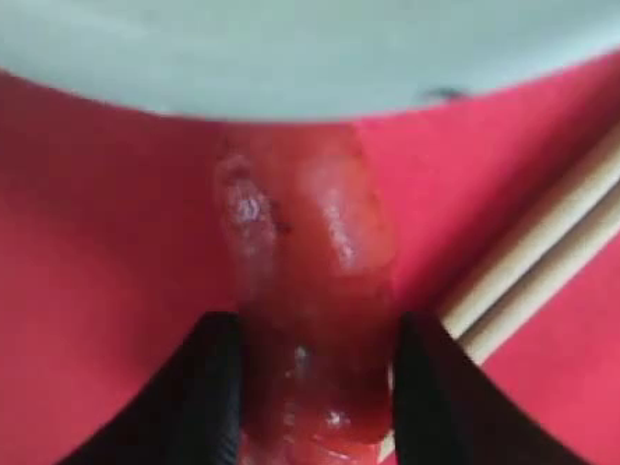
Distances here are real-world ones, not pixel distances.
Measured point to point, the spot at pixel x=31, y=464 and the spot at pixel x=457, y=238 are 0.116 m apart.
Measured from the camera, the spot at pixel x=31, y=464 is 0.171 m away.
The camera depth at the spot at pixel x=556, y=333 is 0.138 m.
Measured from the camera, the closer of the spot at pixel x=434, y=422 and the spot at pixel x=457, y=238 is the spot at pixel x=434, y=422.
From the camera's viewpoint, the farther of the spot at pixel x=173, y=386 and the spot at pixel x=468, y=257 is the spot at pixel x=468, y=257.
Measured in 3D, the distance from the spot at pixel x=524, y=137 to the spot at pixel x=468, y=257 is 0.026 m.
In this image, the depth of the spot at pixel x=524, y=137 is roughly 0.118 m.
